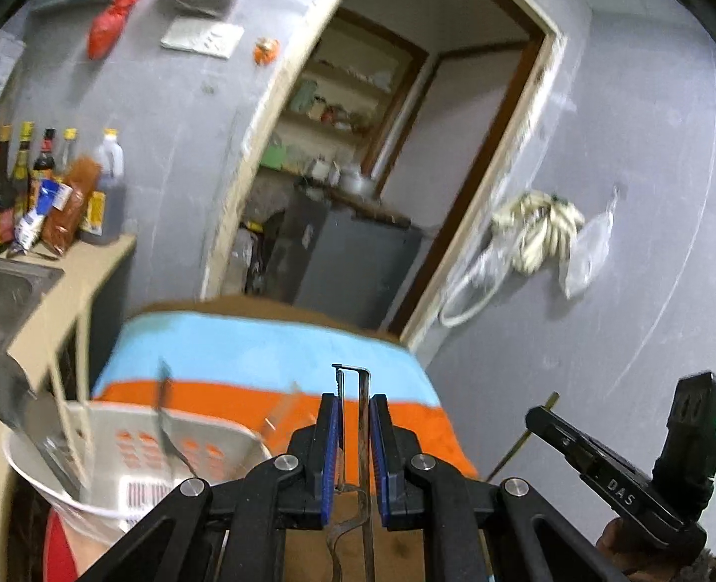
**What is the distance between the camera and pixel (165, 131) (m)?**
0.522

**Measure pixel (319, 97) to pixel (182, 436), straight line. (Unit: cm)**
210.4

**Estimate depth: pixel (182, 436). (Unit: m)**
0.175

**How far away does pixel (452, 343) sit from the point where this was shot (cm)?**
109.3

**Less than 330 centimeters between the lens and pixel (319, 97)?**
yes

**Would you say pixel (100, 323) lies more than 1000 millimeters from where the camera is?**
no

